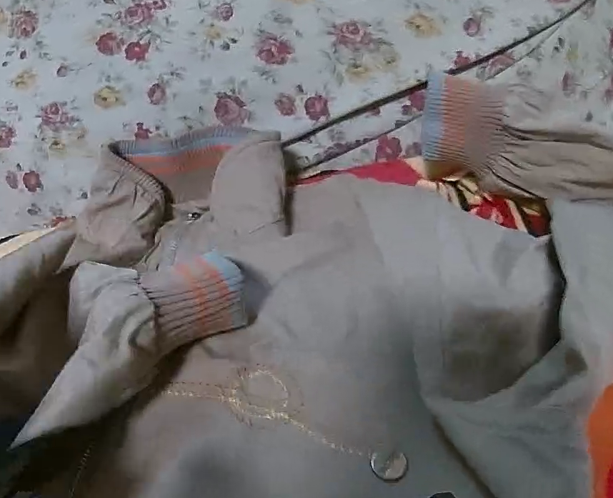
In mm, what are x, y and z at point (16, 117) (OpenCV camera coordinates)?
(-261, -145, 344)

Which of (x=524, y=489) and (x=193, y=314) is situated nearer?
(x=524, y=489)

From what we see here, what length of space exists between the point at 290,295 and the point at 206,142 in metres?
0.161

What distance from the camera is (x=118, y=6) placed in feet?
1.088

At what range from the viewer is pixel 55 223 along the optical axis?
375mm

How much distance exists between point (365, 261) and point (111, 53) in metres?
0.280

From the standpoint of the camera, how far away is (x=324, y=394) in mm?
190

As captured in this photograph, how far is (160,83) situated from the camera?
13.25 inches

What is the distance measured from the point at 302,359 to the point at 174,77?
257mm

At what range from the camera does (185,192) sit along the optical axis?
34.3 centimetres

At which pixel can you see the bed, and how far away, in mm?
(153,8), 333 mm

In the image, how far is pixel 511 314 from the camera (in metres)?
0.185

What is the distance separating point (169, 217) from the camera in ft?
1.102

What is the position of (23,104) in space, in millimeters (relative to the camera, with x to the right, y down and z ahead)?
(-252, -156, 343)

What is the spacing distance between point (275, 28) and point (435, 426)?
30.8 centimetres

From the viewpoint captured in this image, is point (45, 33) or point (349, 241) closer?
point (349, 241)

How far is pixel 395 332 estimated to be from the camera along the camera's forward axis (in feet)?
0.695

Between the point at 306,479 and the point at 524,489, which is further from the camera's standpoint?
the point at 306,479
